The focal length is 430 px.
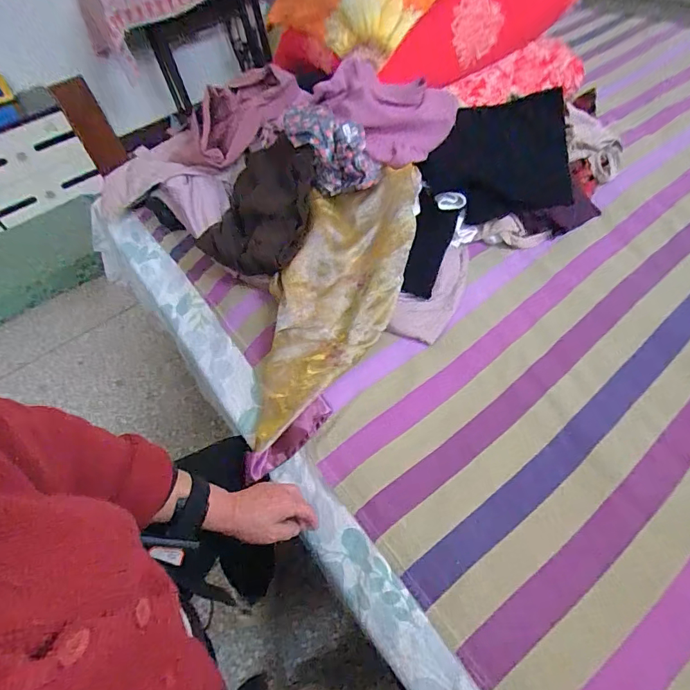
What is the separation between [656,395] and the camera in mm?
592

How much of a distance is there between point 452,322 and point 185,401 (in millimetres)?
989

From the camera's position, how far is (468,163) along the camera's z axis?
854 mm

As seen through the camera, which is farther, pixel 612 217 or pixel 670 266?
pixel 612 217

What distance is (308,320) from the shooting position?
713 mm

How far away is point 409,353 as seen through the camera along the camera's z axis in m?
0.692

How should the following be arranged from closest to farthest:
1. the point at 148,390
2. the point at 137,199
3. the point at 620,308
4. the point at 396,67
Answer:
the point at 620,308 → the point at 396,67 → the point at 137,199 → the point at 148,390

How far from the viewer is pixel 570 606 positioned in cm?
44.8

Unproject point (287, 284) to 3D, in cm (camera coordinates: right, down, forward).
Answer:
(-9.7, -10.3, 72.5)

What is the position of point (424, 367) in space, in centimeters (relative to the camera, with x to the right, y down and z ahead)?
(12.5, 3.5, 66.8)

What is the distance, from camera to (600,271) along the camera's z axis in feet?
2.527

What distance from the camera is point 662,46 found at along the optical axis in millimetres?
1343

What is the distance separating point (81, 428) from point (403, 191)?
2.027 feet

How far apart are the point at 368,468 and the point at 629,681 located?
33.1 centimetres

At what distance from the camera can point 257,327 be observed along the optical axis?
0.770 metres

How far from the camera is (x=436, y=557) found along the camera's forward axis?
1.648ft

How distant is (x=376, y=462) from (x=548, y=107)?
752 millimetres

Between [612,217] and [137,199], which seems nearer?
[612,217]

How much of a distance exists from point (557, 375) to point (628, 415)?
0.101 m

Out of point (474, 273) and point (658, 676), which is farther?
point (474, 273)

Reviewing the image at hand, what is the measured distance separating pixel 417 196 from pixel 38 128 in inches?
91.06

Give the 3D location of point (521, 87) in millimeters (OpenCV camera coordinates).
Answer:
(425, -620, 1029)

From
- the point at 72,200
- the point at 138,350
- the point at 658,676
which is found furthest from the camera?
the point at 72,200
